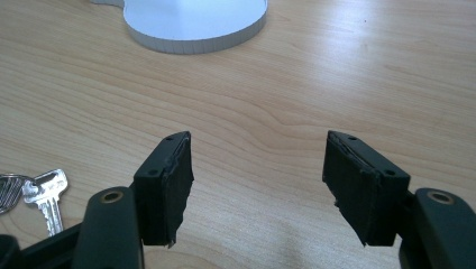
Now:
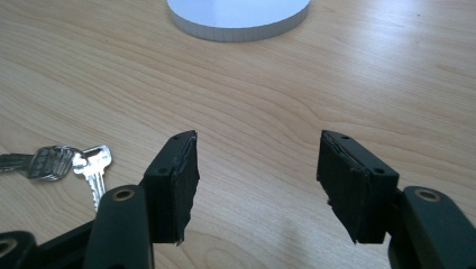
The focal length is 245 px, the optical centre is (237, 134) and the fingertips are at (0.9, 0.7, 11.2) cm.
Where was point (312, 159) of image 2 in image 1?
[277, 164]
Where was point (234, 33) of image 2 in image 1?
[193, 44]
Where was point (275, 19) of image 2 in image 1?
[234, 29]
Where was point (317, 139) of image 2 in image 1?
[280, 143]
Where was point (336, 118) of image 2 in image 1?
[297, 121]
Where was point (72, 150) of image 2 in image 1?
[22, 177]
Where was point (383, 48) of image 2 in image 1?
[336, 52]
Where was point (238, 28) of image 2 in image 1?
[197, 40]
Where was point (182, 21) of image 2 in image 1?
[141, 36]
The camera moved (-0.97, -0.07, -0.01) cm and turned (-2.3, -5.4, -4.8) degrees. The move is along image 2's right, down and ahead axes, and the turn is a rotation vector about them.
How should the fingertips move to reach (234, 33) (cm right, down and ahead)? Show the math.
Match in image 1: (193, 44)
Lens distortion: small
With the camera's turn undone = (193, 44) rotated by (2.3, 5.4, 4.8) degrees = (224, 31)
Disparity in x = 224 - 234 = -10 px
Pixels from centre = 224 - 237 = -13 px
Depth = (focal length · move right - pixels from centre · move ahead) / disparity = (245 · (-0.97) - (-13) · (-0.01)) / (-10) = (-237.65 - 0.13) / (-10) = -237.78 / (-10) = 23.8 cm
Right of the camera = (x - centre x) · depth / focal length = (234 - 237) · 23.8 / 245 = -0.3 cm
Down from the camera = (y - centre y) · depth / focal length = (33 - 134) · 23.8 / 245 = -9.8 cm
Offset = (right, down, depth) - fingertips = (-0.3, -9.8, 23.8) - (0.9, 0.7, 11.2) = (-1.2, -10.5, 12.6) cm
Between the fingers? no
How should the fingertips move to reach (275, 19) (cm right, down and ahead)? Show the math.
Match in image 1: (234, 29)
Lens distortion: small
With the camera's turn undone = (234, 29) rotated by (2.3, 5.4, 4.8) degrees = (267, 18)
Disparity in x = 267 - 275 = -8 px, too small to triangulate
Depth by eye ≈ 24.3 cm
Right of the camera = (x - centre x) · depth / focal length = (275 - 237) · 24.3 / 245 = 3.8 cm
Down from the camera = (y - centre y) · depth / focal length = (19 - 134) · 24.3 / 245 = -11.4 cm
Offset = (right, down, depth) - fingertips = (3.8, -11.4, 24.3) - (0.9, 0.7, 11.2) = (2.9, -12.1, 13.1) cm
Between the fingers? no
